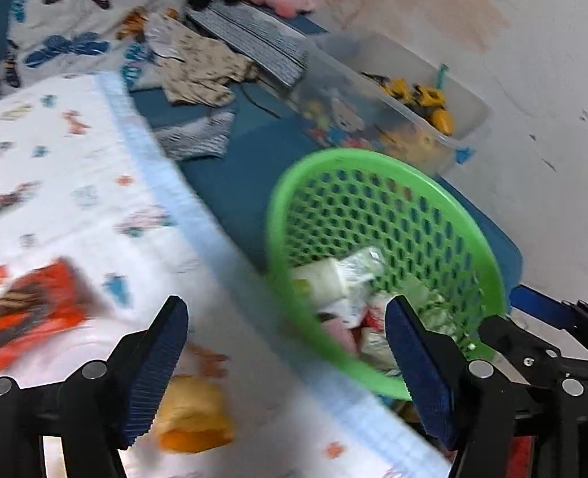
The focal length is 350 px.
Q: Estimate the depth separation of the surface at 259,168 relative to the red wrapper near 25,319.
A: 618 mm
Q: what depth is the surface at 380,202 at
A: 426 mm
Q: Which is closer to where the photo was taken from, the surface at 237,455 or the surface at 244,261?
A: the surface at 237,455
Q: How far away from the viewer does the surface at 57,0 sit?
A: 629 mm
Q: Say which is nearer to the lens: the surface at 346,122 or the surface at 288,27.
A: the surface at 346,122
